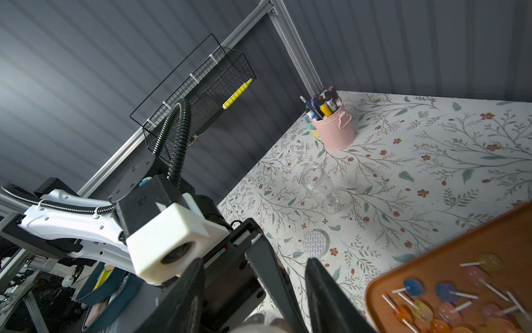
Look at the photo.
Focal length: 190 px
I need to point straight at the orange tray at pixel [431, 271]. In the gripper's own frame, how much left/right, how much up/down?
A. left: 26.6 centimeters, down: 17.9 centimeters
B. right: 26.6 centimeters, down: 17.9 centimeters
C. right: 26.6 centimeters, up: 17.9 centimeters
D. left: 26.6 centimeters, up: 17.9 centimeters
B

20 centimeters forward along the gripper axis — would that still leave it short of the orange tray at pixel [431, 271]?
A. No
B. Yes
A

